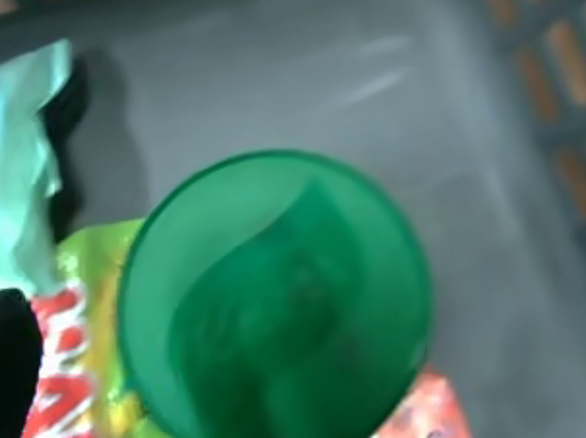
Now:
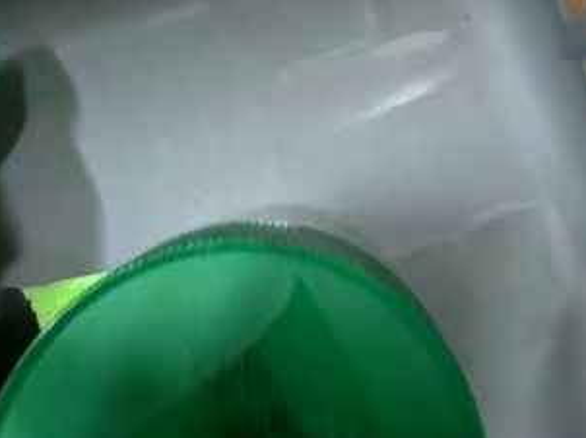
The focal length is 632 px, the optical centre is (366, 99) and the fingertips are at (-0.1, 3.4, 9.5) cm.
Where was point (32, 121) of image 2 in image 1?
[93, 103]
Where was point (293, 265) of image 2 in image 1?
[309, 166]
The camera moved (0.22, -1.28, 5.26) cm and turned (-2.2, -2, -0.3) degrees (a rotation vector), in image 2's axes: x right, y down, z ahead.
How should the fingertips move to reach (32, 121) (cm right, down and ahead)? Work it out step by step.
Same point in image 1: (93, 103)
Lens distortion: small
Without the rotation = (93, 103) rotated by (2.2, 2, 0.3) degrees = (119, 77)
Parallax in x = 119 − 32 = 87 px
Pixels from centre = 119 − 366 = -247 px
Depth = (focal length × move right − pixels from centre × move ahead) ÷ parallax = (632 × 0.22 − (-247) × 5.26) ÷ 87 = (139.04 − (-1299.22)) ÷ 87 = 1438.26 ÷ 87 = 16.5 cm
Right of the camera = (x − centre x) × depth ÷ focal length = (32 − 366) × 16.5 ÷ 632 = -8.7 cm
Down from the camera = (y − centre y) × depth ÷ focal length = (121 − 99) × 16.5 ÷ 632 = 0.6 cm
Offset = (right, down, depth) − fingertips = (-8.7, 0.6, 16.5) − (-0.1, 3.4, 9.5) = (-8.6, -2.8, 7.0) cm
Between the fingers? no
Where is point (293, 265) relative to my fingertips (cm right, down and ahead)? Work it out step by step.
Same point in image 1: (309, 166)
Lens distortion: small
Without the rotation = (309, 166) rotated by (2.2, 2, 0.3) degrees = (331, 141)
Parallax in y = 141 − 265 = -124 px
Pixels from centre = 141 − 99 = 42 px
Depth = (focal length × move down − pixels from centre × move ahead) ÷ parallax = (632 × (-1.28) − 42 × 5.26) ÷ (-124) = (-808.96 − 220.92) ÷ (-124) = -1029.88 ÷ (-124) = 8.3 cm
Right of the camera = (x − centre x) × depth ÷ focal length = (293 − 366) × 8.3 ÷ 632 = -1.0 cm
Down from the camera = (y − centre y) × depth ÷ focal length = (265 − 99) × 8.3 ÷ 632 = 2.2 cm
Offset = (right, down, depth) − fingertips = (-1.0, 2.2, 8.3) − (-0.1, 3.4, 9.5) = (-0.9, -1.2, -1.2) cm
Between the fingers? maybe
